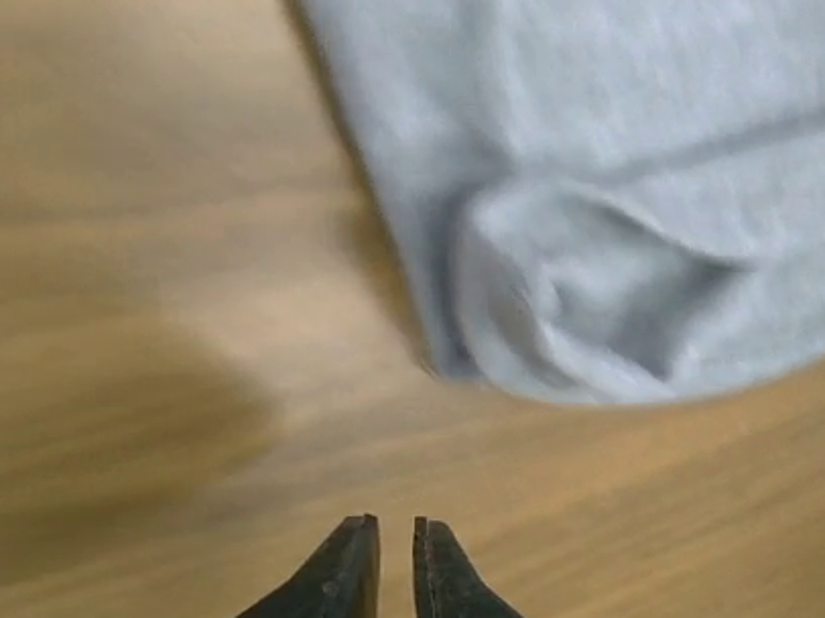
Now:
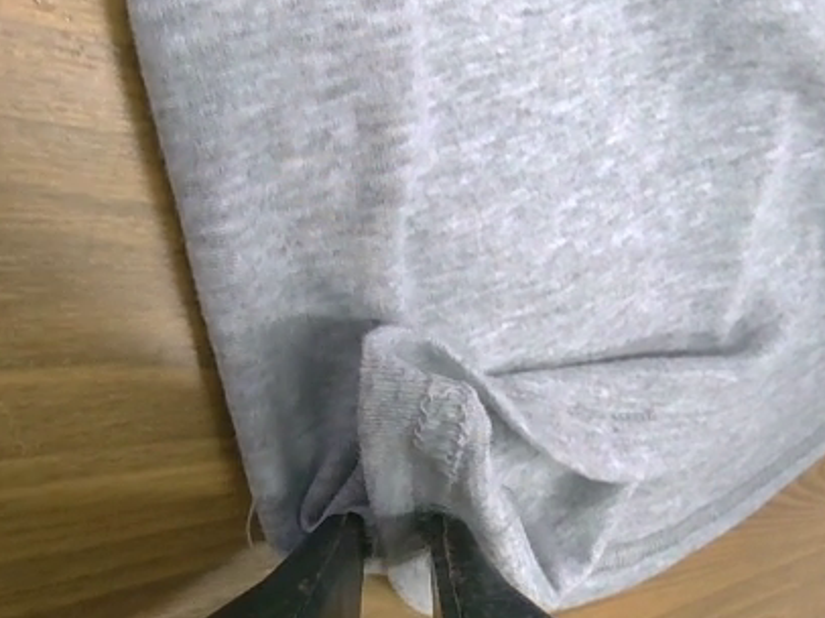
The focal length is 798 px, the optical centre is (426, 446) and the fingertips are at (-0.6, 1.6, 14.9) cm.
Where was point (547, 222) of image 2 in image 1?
[645, 12]
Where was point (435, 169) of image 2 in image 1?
out of view
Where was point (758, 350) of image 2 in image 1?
out of view
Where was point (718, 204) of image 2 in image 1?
out of view
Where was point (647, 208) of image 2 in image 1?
out of view
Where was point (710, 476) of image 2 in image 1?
out of view
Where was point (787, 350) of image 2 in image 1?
out of view
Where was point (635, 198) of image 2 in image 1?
out of view
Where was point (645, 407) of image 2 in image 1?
[773, 183]
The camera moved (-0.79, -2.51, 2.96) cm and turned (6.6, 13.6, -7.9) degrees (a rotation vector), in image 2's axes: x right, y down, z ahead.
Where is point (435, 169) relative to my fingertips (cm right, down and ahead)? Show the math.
In image 1: out of view, so can't triangulate
Estimated depth ≈ 14.1 cm
Right of the camera = (x − centre x) × depth / focal length = (435 − 426) × 14.1 / 798 = 0.2 cm
Down from the camera = (y − centre y) × depth / focal length = (169 − 446) × 14.1 / 798 = -4.9 cm
Offset = (right, down, depth) − fingertips = (0.2, -4.9, 14.1) − (-0.6, 1.6, 14.9) = (0.8, -6.5, -0.8) cm
Between the fingers? no
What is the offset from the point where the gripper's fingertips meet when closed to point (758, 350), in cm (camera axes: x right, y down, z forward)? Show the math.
In image 1: out of view, so can't triangulate
Estimated depth ≈ 22.6 cm
Right of the camera = (x − centre x) × depth / focal length = (758 − 426) × 22.6 / 798 = 9.4 cm
Down from the camera = (y − centre y) × depth / focal length = (350 − 446) × 22.6 / 798 = -2.7 cm
Offset = (right, down, depth) − fingertips = (9.4, -2.7, 22.6) − (-0.6, 1.6, 14.9) = (10.0, -4.3, 7.7) cm
Between the fingers? no
